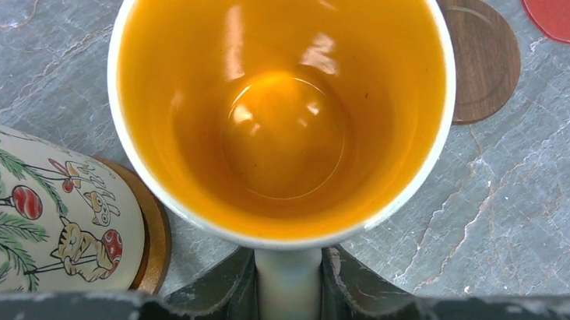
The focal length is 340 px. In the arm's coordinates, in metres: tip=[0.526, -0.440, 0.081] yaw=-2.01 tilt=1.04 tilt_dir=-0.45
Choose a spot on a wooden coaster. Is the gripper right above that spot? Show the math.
Wooden coaster: pixel (154, 264)
Spot straight below the gripper: (289, 229)
Gap right in the image ≈ -0.077 m
Gap up in the image ≈ -0.017 m
Image right, in the arm's axes = (cos(yaw), sin(yaw)) = (cos(-2.01), sin(-2.01)) = (-0.425, -0.905)
Image up, in the arm's axes = (-sin(yaw), cos(yaw)) = (0.905, -0.425)
Move = gap right × image right + gap up × image up = -0.077 × (-0.425, -0.905) + (-0.017) × (0.905, -0.425) = (0.017, 0.077) m
New position = tip + move = (0.526, -0.440) + (0.017, 0.077) = (0.543, -0.363) m
Length of the move = √(0.017² + 0.077²) = 0.079 m
Lined up (within 0.02 m)? 0.079 ≥ 0.02, so no
